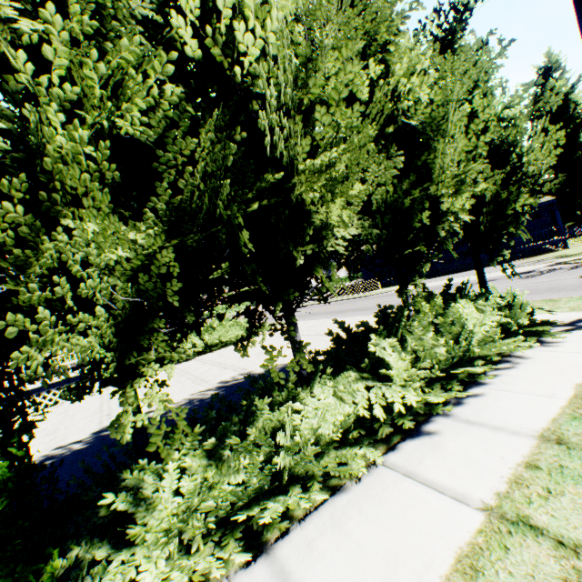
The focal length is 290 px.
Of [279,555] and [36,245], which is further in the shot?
[279,555]

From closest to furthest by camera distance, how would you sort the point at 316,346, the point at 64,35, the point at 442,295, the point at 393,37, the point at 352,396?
the point at 64,35 → the point at 352,396 → the point at 393,37 → the point at 442,295 → the point at 316,346

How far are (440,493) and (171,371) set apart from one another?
8.53 feet

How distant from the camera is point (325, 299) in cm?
416

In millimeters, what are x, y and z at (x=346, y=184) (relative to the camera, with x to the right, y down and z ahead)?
(601, -1168, 3180)

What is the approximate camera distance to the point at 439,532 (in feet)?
7.43

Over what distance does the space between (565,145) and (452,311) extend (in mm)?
55391

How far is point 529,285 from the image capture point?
12.0 metres

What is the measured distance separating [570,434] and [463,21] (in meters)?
7.58

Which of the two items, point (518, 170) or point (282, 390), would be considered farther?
point (518, 170)

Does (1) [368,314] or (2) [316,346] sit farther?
(1) [368,314]

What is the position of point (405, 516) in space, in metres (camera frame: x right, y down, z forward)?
(0.97, 1.92, 2.48)

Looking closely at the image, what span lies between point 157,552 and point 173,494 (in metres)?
0.40

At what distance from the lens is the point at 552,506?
7.36ft

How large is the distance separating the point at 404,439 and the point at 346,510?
4.09ft

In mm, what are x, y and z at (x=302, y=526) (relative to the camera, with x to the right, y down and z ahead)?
(103, 2138, 2646)

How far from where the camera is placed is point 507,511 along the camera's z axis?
2.29 m

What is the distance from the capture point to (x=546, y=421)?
3.25 m

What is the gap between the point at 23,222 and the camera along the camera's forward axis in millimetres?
1852

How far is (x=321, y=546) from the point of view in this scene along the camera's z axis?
2.40m

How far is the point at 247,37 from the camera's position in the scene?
271cm

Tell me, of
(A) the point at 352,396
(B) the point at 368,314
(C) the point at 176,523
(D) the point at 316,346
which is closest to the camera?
(C) the point at 176,523

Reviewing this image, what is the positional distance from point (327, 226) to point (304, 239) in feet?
0.93
